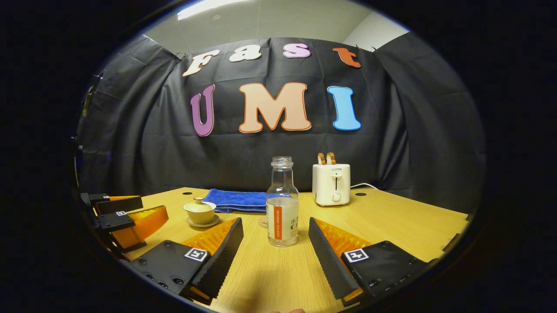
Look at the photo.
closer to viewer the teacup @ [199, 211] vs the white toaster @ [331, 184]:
the teacup
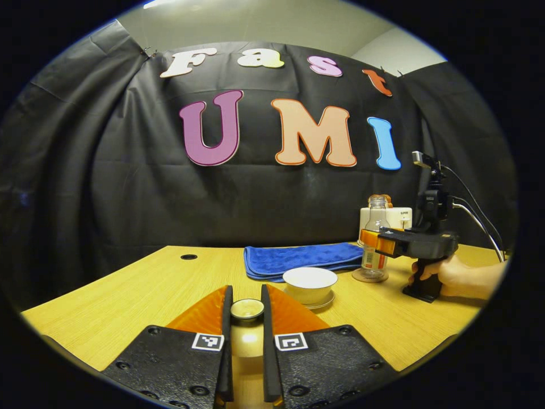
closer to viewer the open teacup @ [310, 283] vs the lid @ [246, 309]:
the lid
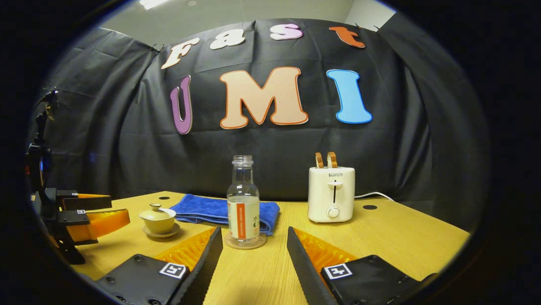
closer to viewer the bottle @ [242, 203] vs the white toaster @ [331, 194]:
the bottle
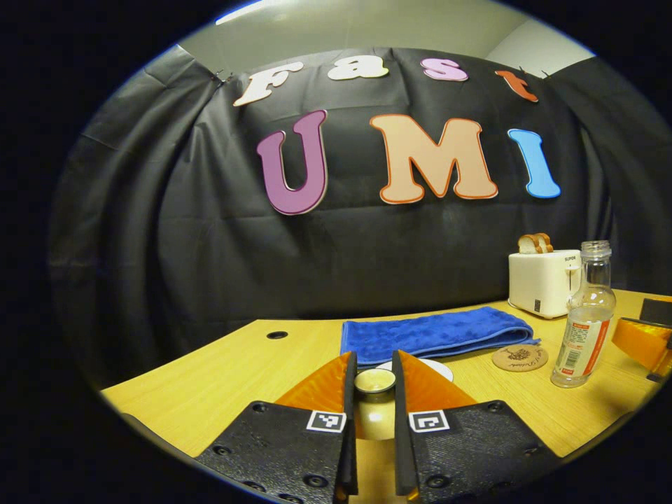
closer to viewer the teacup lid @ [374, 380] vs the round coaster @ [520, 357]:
the teacup lid
